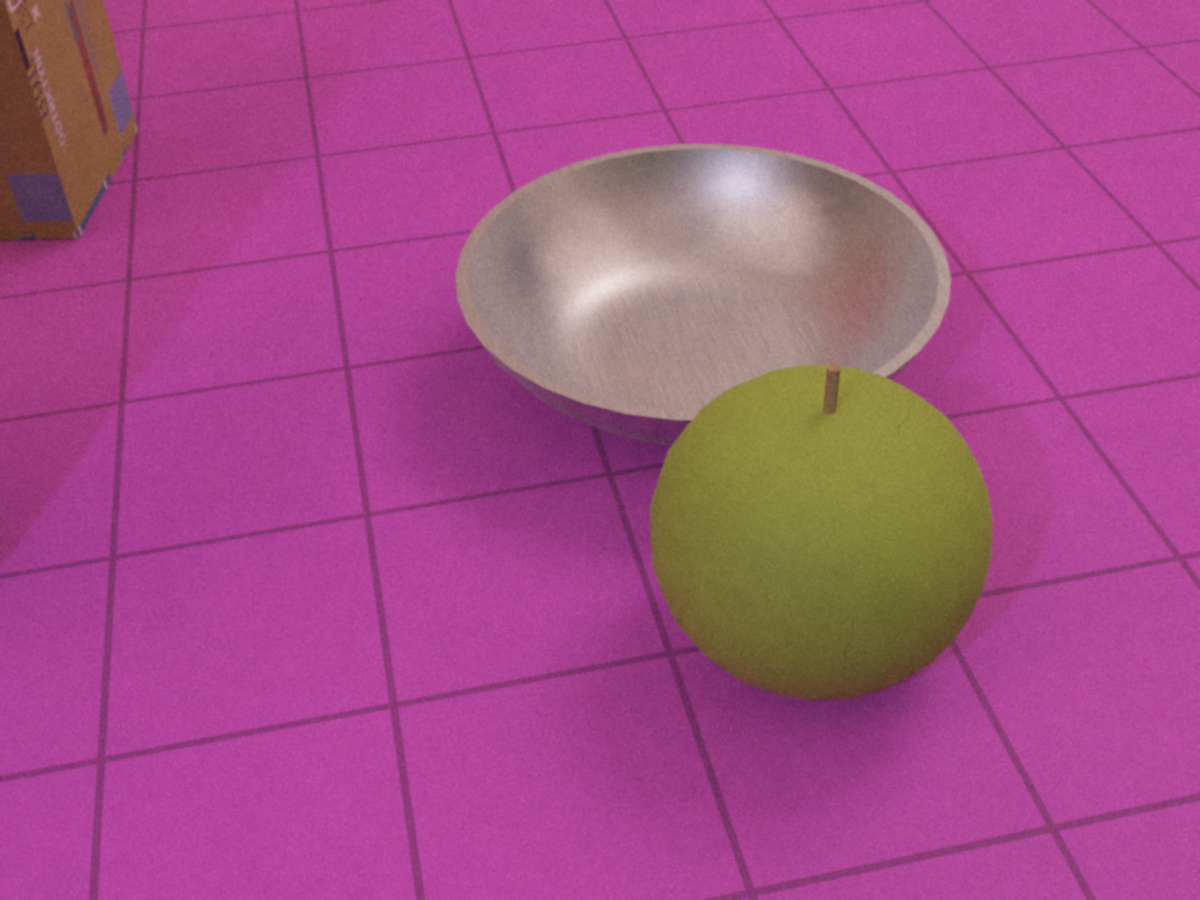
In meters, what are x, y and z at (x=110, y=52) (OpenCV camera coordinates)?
(-0.160, -0.130, 0.468)

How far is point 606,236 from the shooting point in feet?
1.339

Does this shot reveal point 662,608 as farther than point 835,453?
Yes

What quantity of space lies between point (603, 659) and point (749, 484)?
0.212 feet

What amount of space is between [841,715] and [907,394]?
0.222 feet

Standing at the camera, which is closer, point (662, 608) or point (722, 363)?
point (662, 608)

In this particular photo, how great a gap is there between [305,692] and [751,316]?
164mm

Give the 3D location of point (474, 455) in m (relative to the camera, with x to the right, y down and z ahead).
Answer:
(-0.032, 0.001, 0.359)

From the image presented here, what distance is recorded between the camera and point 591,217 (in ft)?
1.336

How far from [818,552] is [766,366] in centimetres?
12.7

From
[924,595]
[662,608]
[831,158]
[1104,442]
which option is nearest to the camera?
[924,595]

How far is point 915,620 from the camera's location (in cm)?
26.2

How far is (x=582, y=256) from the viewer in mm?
404

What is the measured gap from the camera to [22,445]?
14.45 inches

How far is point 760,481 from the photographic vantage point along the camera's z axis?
262mm

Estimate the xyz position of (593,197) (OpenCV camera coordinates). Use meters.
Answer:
(-0.002, -0.072, 0.407)

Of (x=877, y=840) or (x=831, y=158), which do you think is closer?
(x=877, y=840)

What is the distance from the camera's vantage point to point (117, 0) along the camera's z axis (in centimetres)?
57.8

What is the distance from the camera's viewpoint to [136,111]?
50.5 centimetres

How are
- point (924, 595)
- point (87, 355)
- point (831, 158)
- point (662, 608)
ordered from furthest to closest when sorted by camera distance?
point (831, 158), point (87, 355), point (662, 608), point (924, 595)

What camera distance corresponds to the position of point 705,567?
0.267 meters

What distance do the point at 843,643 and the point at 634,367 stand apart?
134mm

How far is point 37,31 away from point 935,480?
11.68 inches
